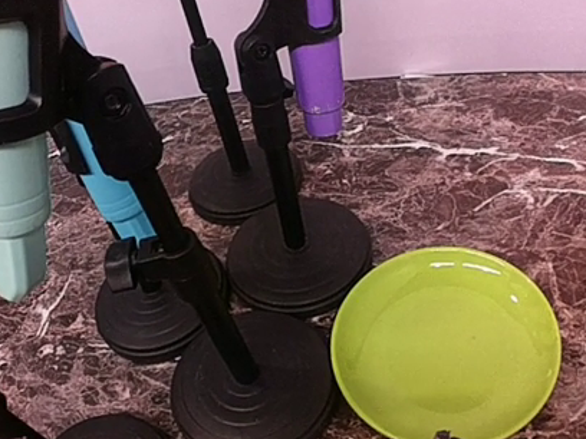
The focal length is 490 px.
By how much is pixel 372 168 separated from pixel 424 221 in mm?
84

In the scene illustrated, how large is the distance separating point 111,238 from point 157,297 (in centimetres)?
12.1

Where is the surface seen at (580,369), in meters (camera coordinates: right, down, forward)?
(0.192, 0.096, 0.278)

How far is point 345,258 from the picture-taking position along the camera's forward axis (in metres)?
0.360

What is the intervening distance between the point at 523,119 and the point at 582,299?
0.727ft

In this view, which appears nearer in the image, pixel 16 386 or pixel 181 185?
pixel 16 386

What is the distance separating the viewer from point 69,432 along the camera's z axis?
290mm

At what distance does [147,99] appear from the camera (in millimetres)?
658

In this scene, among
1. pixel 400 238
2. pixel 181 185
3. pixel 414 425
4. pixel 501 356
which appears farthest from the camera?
pixel 181 185

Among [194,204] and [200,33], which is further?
[194,204]

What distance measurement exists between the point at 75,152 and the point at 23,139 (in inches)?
4.46

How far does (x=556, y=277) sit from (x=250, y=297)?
23.0 centimetres

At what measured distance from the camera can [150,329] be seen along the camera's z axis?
342mm

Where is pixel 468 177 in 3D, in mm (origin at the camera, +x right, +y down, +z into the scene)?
(158, -38, 422)

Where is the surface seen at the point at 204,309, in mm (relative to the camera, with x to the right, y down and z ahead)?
(-44, 45, 240)

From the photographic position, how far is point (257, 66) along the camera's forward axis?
0.265m

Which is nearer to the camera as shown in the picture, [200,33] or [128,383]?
[128,383]

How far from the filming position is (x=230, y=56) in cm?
59.8

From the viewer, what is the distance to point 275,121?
29.2 cm

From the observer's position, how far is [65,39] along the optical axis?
13.3 centimetres

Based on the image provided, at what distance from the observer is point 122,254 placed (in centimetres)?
21.0

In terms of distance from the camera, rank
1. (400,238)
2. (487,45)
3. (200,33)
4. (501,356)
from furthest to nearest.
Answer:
(487,45), (400,238), (200,33), (501,356)

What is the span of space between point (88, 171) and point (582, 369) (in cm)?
32.6
